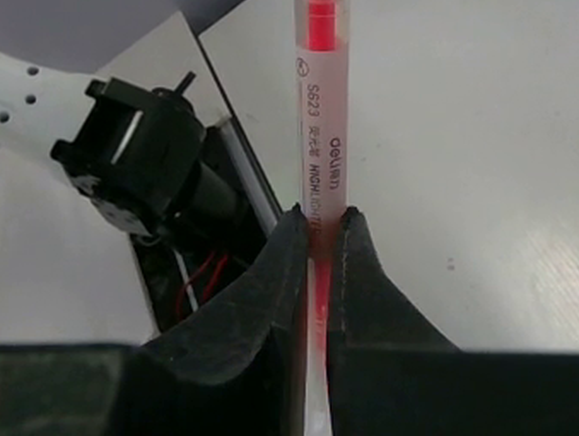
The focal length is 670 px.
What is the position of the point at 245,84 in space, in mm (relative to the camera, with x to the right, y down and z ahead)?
(-41, -124, 620)

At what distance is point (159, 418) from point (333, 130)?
0.297ft

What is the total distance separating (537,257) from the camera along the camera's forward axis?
39.9 centimetres

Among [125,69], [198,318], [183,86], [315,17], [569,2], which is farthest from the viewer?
[125,69]

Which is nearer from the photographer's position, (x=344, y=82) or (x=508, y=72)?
(x=344, y=82)

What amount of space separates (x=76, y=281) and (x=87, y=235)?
0.045m

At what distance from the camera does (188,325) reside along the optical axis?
8.9 centimetres

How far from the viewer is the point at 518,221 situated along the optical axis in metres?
0.415

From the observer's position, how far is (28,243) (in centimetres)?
67.1

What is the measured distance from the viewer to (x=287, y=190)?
20.91 inches

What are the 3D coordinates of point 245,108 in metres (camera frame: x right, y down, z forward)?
(-0.040, -0.099, 0.604)

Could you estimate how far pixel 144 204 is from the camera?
0.433 meters

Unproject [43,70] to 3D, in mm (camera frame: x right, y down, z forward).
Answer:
(-158, -95, 439)

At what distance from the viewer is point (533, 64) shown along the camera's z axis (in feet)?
1.516

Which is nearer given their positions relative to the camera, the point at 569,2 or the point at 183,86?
the point at 569,2

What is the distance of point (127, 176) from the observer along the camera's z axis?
16.67 inches

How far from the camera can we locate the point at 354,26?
579 millimetres

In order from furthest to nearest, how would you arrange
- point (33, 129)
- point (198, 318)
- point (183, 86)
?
point (183, 86) → point (33, 129) → point (198, 318)

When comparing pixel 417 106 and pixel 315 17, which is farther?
pixel 417 106

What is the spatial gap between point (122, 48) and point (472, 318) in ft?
1.661

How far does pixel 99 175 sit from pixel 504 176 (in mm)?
258

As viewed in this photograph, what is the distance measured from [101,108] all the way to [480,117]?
0.258m

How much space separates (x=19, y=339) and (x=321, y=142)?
21.64 inches
